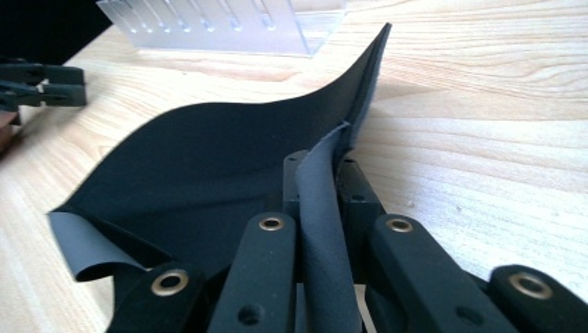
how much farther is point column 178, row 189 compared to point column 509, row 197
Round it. around 7 centimetres
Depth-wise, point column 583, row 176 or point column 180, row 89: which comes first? point column 583, row 176
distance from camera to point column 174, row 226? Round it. around 18 centimetres
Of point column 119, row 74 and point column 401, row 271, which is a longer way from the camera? point column 119, row 74
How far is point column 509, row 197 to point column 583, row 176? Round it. around 3 centimetres
